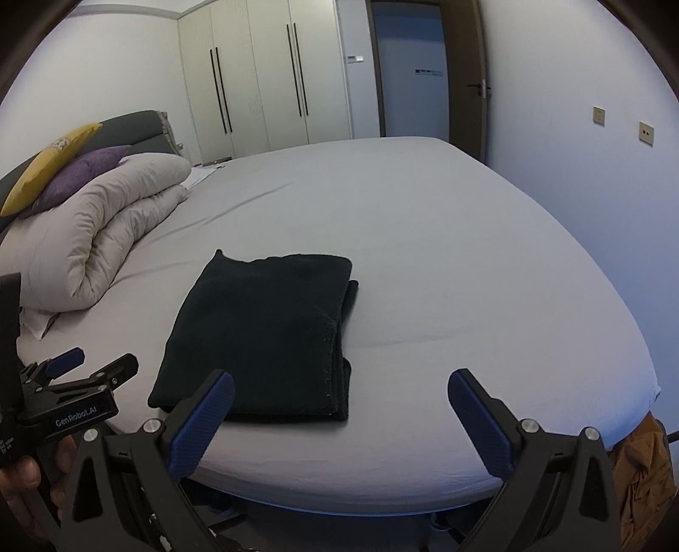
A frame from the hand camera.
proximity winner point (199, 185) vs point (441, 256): point (441, 256)
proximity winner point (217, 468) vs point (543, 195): point (217, 468)
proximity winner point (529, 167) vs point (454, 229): point (454, 229)
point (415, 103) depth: 234.0 centimeters
